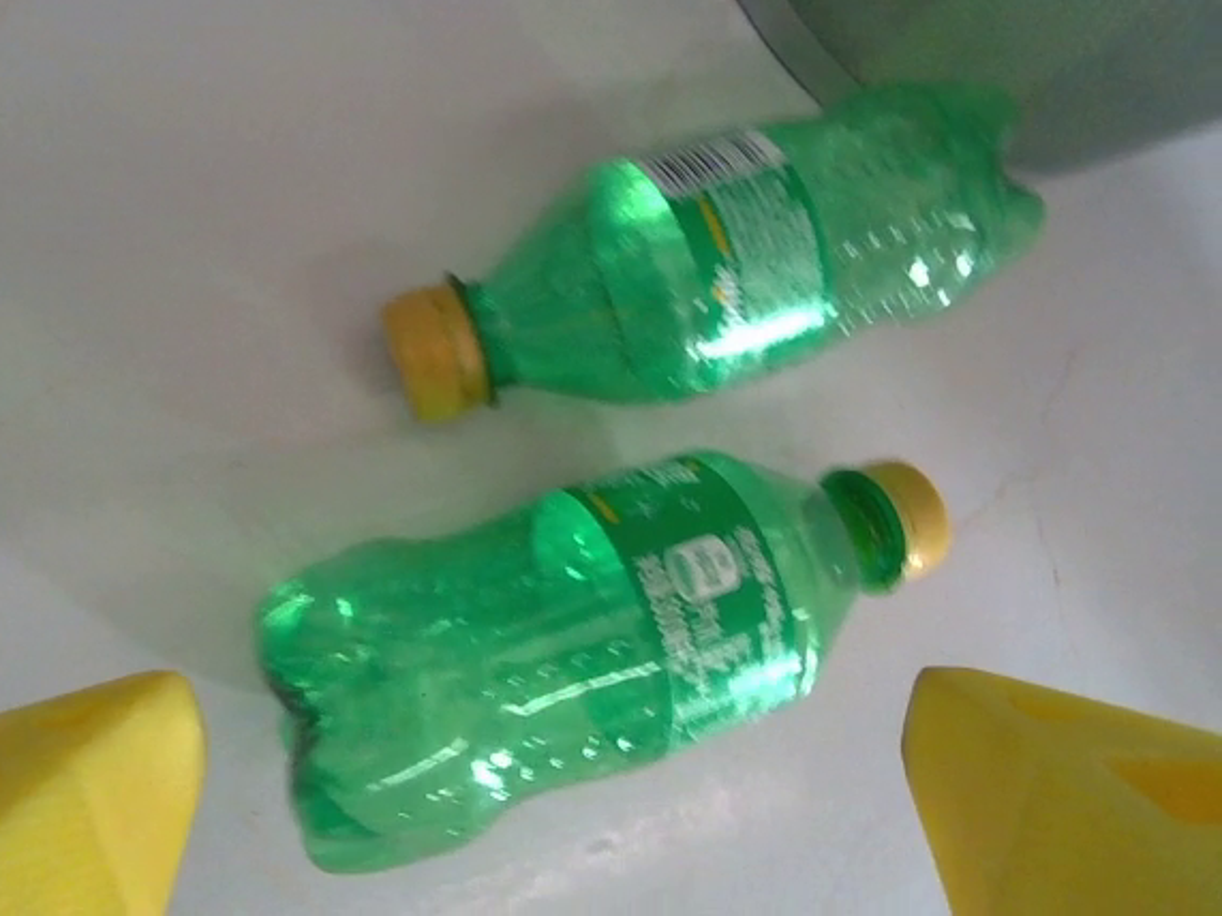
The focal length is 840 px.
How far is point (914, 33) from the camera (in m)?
0.220
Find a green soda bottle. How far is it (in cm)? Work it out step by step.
Location: (506, 660)
Endpoints: (573, 488), (648, 761)
Apparent size = √((648 − 573)² + (761 − 488)²) = 283 px
True size ≈ 5.5 cm
Distance = focal length × true size ÷ apparent size = 840 × 5.5 ÷ 283 = 16.3 cm
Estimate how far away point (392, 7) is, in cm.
21.9
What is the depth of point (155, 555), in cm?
18.6
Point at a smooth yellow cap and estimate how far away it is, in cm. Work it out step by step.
Location: (431, 328)
Endpoints: (416, 289), (457, 413)
Apparent size = √((457 − 416)² + (413 − 289)²) = 131 px
True size ≈ 2.9 cm
Distance = focal length × true size ÷ apparent size = 840 × 2.9 ÷ 131 = 18.6 cm
